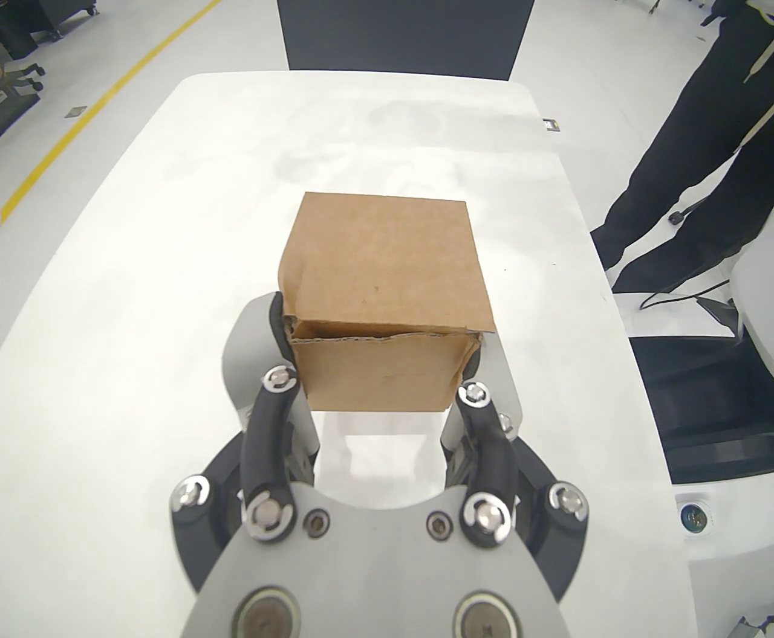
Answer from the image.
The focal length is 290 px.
Input: Teleop here, how wide is the carton so I can set the jaws?
Output: 75 mm
Input: closer to camera: the tabletop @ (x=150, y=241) or the carton?
Output: The carton
